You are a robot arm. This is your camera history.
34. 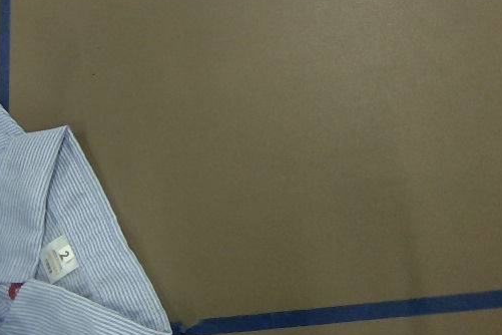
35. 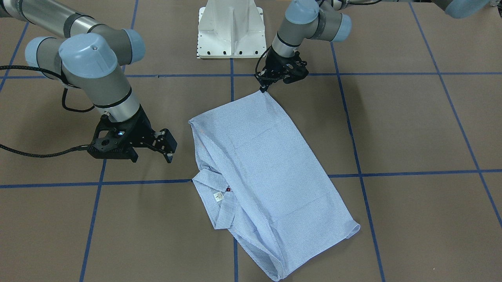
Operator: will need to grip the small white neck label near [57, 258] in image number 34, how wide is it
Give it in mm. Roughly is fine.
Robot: 24 mm.
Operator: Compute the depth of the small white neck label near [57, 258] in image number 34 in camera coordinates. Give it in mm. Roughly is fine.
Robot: 317 mm.
